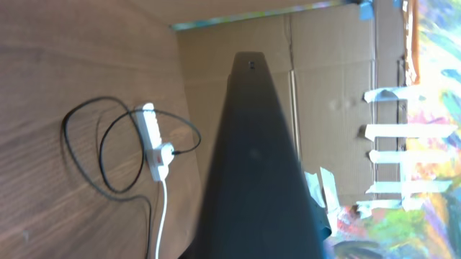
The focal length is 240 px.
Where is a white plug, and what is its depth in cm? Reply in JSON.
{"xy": [159, 151], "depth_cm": 58.7}
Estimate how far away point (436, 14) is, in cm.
82.6
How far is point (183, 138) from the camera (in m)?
0.89
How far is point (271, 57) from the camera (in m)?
0.92
